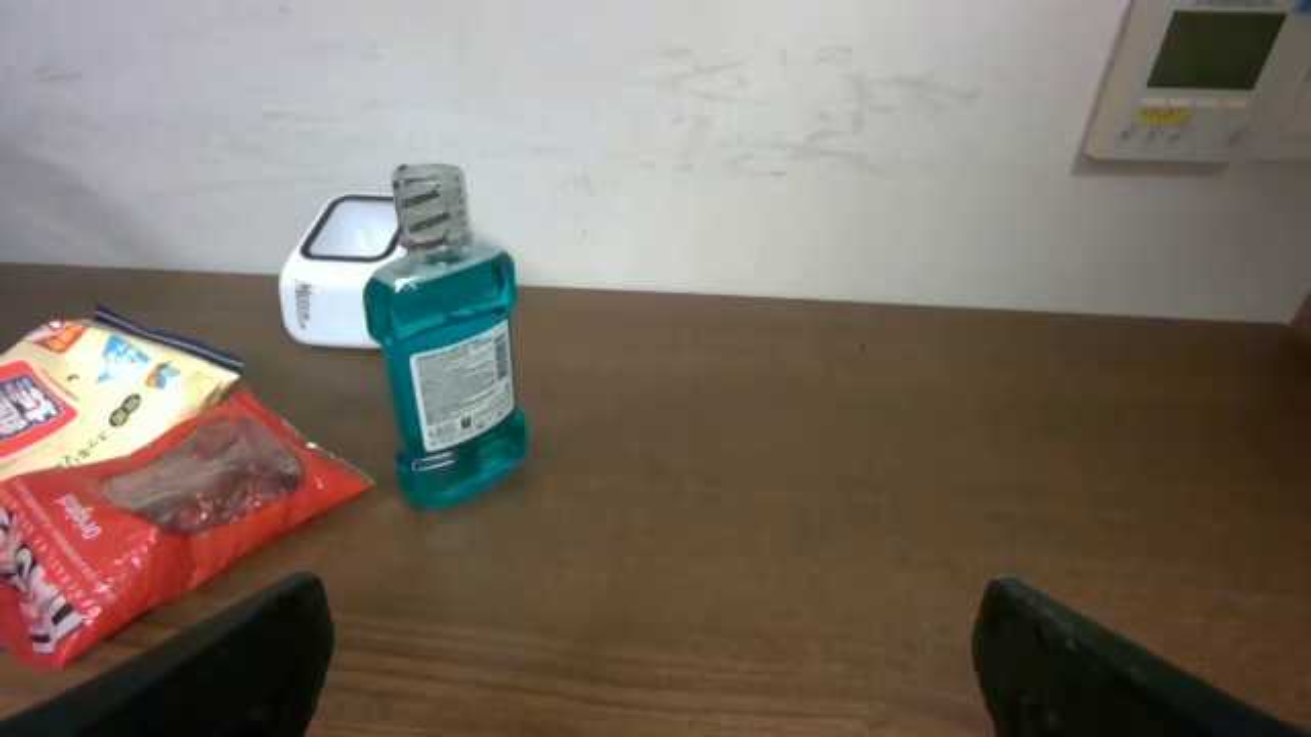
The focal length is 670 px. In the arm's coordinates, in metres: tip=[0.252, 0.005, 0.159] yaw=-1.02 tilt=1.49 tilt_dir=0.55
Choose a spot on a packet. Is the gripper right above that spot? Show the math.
Packet: at (125, 529)
Spot straight below the gripper: below the picture
Error right in the picture ≈ -0.223 m
Error up in the picture ≈ 0.147 m
Picture right, in the arm's axes = (cos(yaw), sin(yaw)) = (cos(-1.02), sin(-1.02)) = (0.523, -0.852)
Picture up, in the arm's axes = (-sin(yaw), cos(yaw)) = (0.852, 0.523)
Move = error right × picture right + error up × picture up = -0.223 × (0.523, -0.852) + 0.147 × (0.852, 0.523) = (0.009, 0.267) m
New position = tip + move = (0.252, 0.005) + (0.009, 0.267) = (0.261, 0.272) m
Length of the move = √(0.009² + 0.267²) = 0.267 m
Lined up (within 0.02 m)? 0.267 ≥ 0.02, so no
